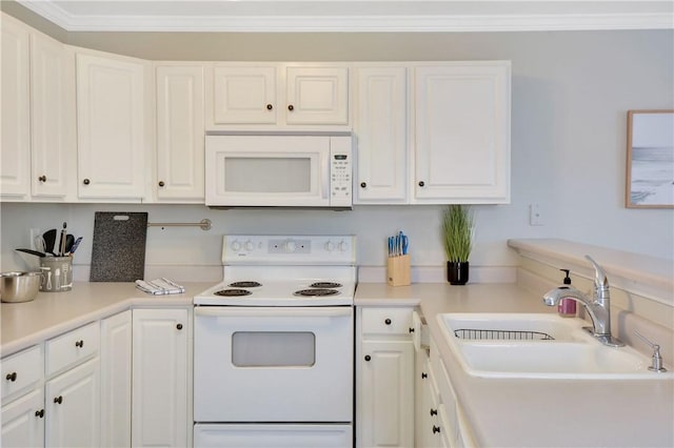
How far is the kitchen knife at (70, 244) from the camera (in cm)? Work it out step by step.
Edge pixels: (69, 233), (67, 253)
Physical size across the line of sight ≈ 10.1 cm
Size in the image = √((69 - 67)² + (253 - 233)²) = 20 px
Focal length ≈ 490 px
Depth = focal length · physical size / size in the image = 490 · 10.1 / 20 = 247.4 cm
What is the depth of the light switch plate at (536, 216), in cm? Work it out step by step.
Edge pixels: (536, 204), (536, 225)
Physical size across the line of sight ≈ 12.2 cm
Size in the image = 225 - 204 = 21 px
Depth = focal length · physical size / size in the image = 490 · 12.2 / 21 = 284.7 cm
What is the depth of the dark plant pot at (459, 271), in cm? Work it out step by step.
Edge pixels: (457, 261), (457, 285)
Physical size across the line of sight ≈ 13.0 cm
Size in the image = 285 - 261 = 24 px
Depth = focal length · physical size / size in the image = 490 · 13.0 / 24 = 265.4 cm
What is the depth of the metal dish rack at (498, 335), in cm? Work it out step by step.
Edge pixels: (454, 334), (554, 337)
Physical size across the line of sight ≈ 38.3 cm
Size in the image = √((554 - 454)² + (337 - 334)²) = 100 px
Depth = focal length · physical size / size in the image = 490 · 38.3 / 100 = 187.7 cm
